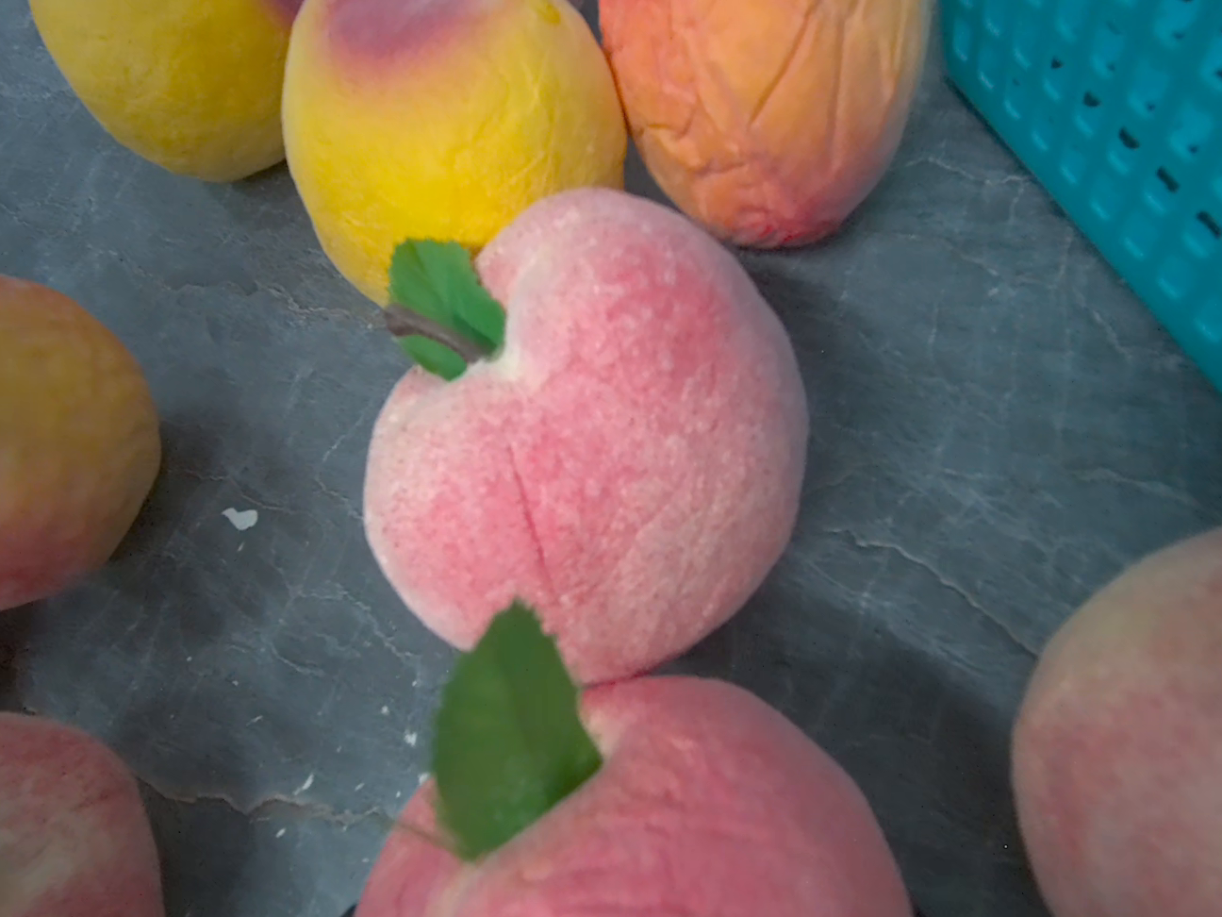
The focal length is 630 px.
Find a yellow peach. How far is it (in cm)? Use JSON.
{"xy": [452, 98], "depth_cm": 11.7}
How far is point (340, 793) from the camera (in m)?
0.144
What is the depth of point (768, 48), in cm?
11.8
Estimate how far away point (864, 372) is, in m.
0.152
